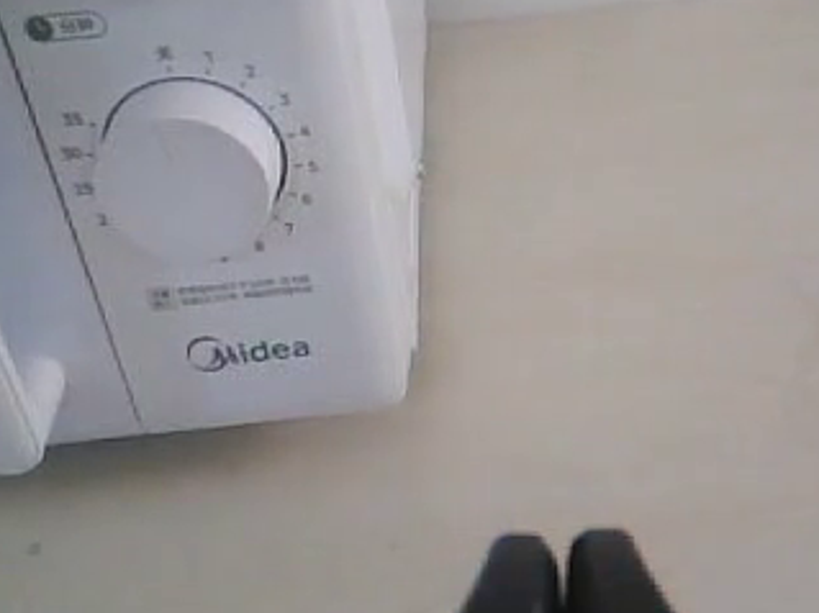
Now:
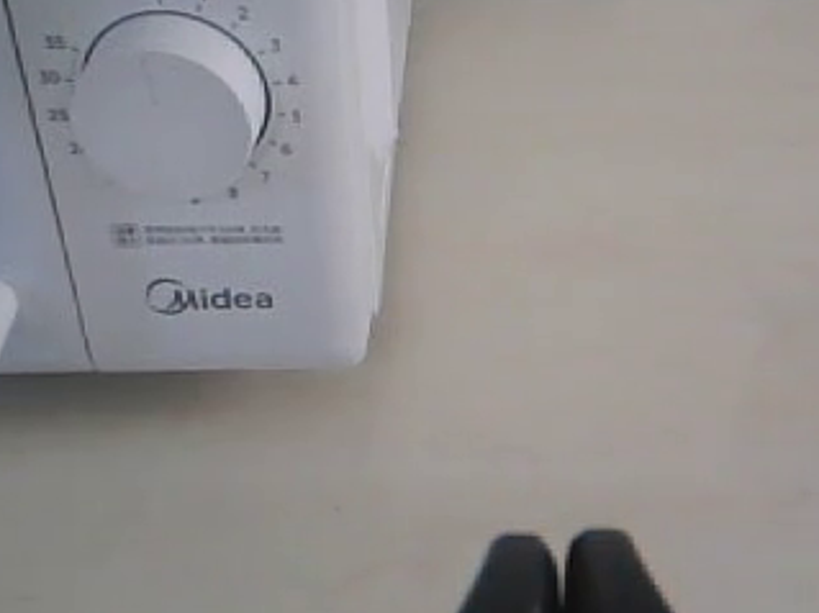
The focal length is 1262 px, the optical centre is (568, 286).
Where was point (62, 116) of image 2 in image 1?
[88, 190]
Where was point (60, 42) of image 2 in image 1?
[77, 118]
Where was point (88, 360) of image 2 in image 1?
[138, 424]
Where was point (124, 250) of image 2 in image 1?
[161, 313]
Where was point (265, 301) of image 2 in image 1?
[302, 349]
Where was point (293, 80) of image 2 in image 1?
[306, 131]
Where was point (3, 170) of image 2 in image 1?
[36, 247]
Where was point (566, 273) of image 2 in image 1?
[599, 290]
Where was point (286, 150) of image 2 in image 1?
[306, 199]
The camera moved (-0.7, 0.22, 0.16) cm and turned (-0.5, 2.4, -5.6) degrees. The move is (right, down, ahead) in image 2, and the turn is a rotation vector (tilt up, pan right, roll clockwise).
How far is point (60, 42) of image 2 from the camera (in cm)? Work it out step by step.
In image 1: (77, 118)
Lens distortion: small
With the camera's turn undone = (77, 118) rotated by (0.5, -2.4, 5.6) degrees = (34, 53)
Shift in x = 34 - 60 = -26 px
Pixels from centre = 34 - 568 = -534 px
Depth = (focal length * move right - pixels from centre * move ahead) / shift = (1262 * (-0.7) - (-534) * 0.16) / (-26) = (-883.4 - (-85.44)) / (-26) = -797.96 / (-26) = 30.7 cm
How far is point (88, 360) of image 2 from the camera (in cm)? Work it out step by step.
In image 1: (138, 424)
Lens distortion: small
With the camera's turn undone = (138, 424) rotated by (0.5, -2.4, 5.6) degrees = (67, 369)
Shift in x = 67 - 88 = -21 px
Pixels from centre = 67 - 568 = -501 px
Depth = (focal length * move right - pixels from centre * move ahead) / shift = (1262 * (-0.7) - (-501) * 0.16) / (-21) = (-883.4 - (-80.16)) / (-21) = -803.24 / (-21) = 38.2 cm
